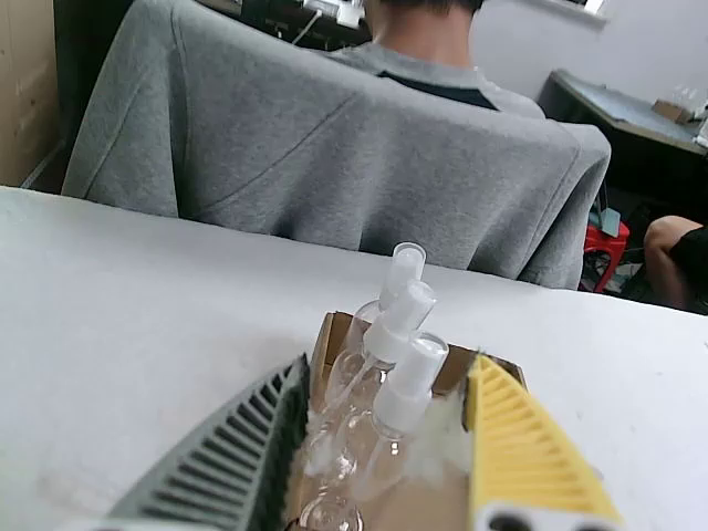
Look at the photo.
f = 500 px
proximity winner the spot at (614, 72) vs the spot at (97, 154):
the spot at (97, 154)
